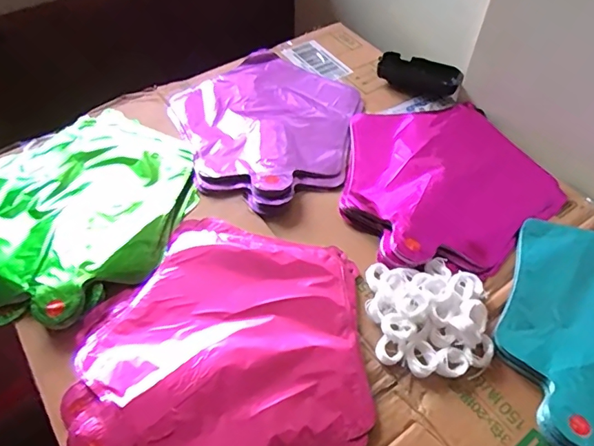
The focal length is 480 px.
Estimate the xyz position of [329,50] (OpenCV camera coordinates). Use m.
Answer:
(0.052, -0.279, 0.761)

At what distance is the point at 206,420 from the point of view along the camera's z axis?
381 mm

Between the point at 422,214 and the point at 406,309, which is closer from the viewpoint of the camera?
the point at 406,309

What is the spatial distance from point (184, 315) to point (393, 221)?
227 millimetres

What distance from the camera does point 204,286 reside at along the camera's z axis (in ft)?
1.51

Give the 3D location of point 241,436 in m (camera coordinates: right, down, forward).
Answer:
(-0.043, 0.164, 0.376)

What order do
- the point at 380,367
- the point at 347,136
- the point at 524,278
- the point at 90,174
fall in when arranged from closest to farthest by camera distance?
the point at 380,367
the point at 524,278
the point at 90,174
the point at 347,136

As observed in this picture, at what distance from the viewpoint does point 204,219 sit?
51.3 centimetres

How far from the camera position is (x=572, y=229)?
0.52 meters

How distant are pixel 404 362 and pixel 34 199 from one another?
0.41 metres

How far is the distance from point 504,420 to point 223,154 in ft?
1.28

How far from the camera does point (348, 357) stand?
41.3 centimetres

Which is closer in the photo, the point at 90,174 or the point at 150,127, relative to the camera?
the point at 90,174

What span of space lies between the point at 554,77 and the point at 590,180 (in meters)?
0.14

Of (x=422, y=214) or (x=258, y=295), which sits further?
(x=422, y=214)

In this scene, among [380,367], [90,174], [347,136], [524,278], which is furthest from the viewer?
[347,136]

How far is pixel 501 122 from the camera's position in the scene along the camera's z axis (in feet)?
2.04

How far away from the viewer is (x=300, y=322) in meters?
0.43

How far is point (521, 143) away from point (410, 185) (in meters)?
0.18

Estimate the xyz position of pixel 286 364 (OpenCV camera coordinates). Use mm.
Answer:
(-9, 119, 410)

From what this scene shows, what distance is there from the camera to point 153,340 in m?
0.42

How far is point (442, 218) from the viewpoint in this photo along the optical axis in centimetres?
50.7

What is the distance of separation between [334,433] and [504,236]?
0.28 m
